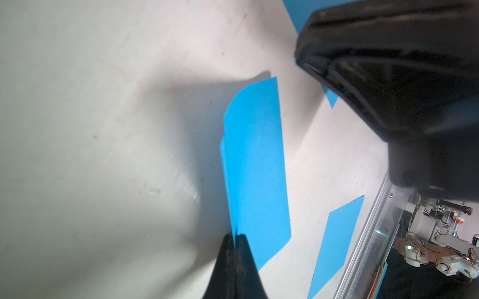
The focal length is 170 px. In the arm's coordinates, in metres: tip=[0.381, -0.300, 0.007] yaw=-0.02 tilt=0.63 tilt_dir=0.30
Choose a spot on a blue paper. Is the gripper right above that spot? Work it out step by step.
Blue paper: pixel (256, 168)
Spot straight below the gripper: (234, 239)
Error right in the image ≈ 0.015 m
Error up in the image ≈ 0.038 m
Image right, in the arm's axes = (cos(yaw), sin(yaw)) = (cos(-0.02), sin(-0.02)) = (1.000, -0.020)
Image up, in the arm's axes = (-sin(yaw), cos(yaw)) = (0.020, 1.000)
Move = error right * image right + error up * image up = 0.015 * (1.000, -0.020) + 0.038 * (0.020, 1.000) = (0.016, 0.038) m
New position = tip + move = (0.381, -0.300) + (0.016, 0.038) = (0.397, -0.262) m
Length of the move = sqrt(0.016^2 + 0.038^2) = 0.041 m
Lined up (within 0.02 m)? 0.041 >= 0.02, so no
